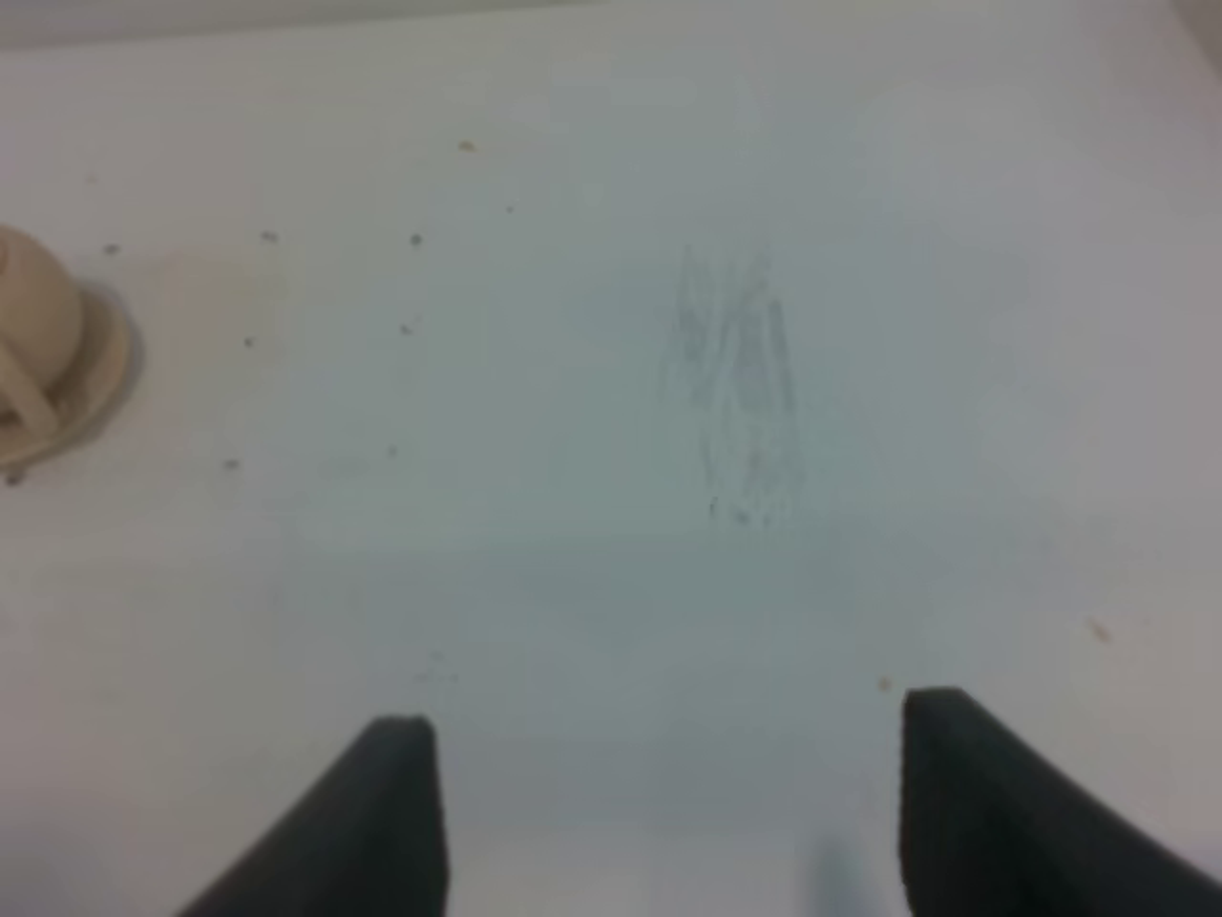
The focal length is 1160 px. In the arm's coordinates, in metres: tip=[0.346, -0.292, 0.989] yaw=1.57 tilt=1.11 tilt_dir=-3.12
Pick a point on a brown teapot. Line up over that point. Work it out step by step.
Brown teapot: at (37, 323)
Where the gripper would land: below the picture
Gap right in the picture ~ -0.194 m
Gap up in the picture ~ 0.240 m
Picture right, in the arm's axes = (cos(yaw), sin(yaw)) = (cos(1.57), sin(1.57)) = (0.001, 1.000)
Picture up, in the arm's axes = (-sin(yaw), cos(yaw)) = (-1.000, 0.001)
Move = gap right * picture right + gap up * picture up = -0.194 * (0.001, 1.000) + 0.240 * (-1.000, 0.001) = (-0.240, -0.194) m
Target = tip + move = (0.346, -0.292) + (-0.240, -0.194) = (0.106, -0.486) m
Length of the move = sqrt((-0.240)**2 + (-0.194)**2) = 0.309 m
Lined up before moving (within 0.02 m)? 0.309 >= 0.02, so no
